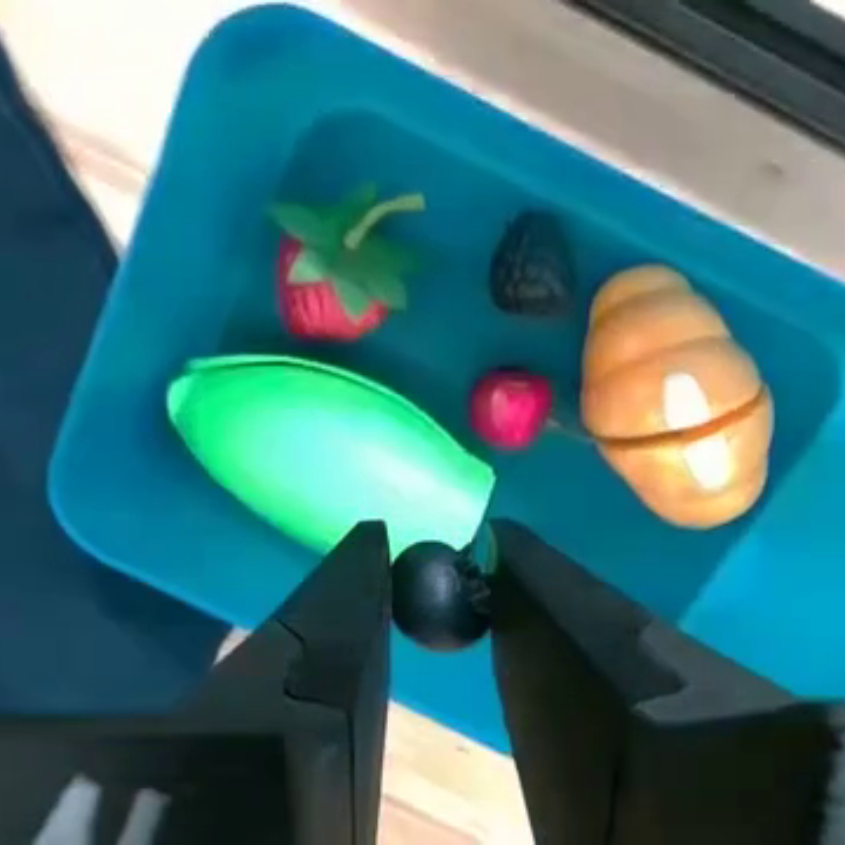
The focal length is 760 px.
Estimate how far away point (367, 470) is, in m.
0.19
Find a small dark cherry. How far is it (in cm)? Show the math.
Location: (435, 595)
Opposite edges: (440, 543), (440, 649)
Size in the image = 649 - 543 = 106 px
Physical size ≈ 1.4 cm
Distance from the camera = focal length × physical size / size in the image = 760 × 1.4 / 106 = 10.0 cm
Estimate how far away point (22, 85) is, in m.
0.21
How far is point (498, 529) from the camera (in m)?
0.10
